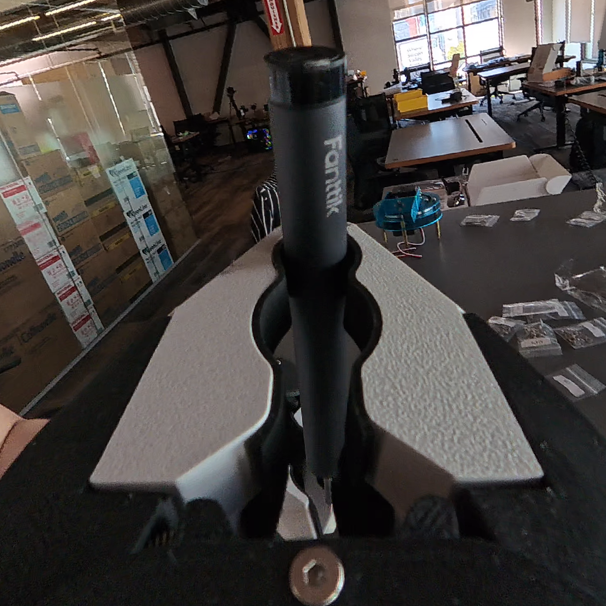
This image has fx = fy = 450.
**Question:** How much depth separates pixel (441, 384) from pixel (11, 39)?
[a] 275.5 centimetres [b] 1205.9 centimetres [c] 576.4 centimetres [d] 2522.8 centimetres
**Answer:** [a] 275.5 centimetres

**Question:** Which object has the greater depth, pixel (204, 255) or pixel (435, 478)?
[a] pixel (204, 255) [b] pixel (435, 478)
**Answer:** [a] pixel (204, 255)

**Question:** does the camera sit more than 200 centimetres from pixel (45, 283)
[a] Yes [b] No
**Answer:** [a] Yes

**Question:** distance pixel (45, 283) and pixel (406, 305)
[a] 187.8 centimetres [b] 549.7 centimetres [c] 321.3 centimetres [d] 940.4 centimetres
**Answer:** [c] 321.3 centimetres

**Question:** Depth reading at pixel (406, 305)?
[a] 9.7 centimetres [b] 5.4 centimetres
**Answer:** [a] 9.7 centimetres

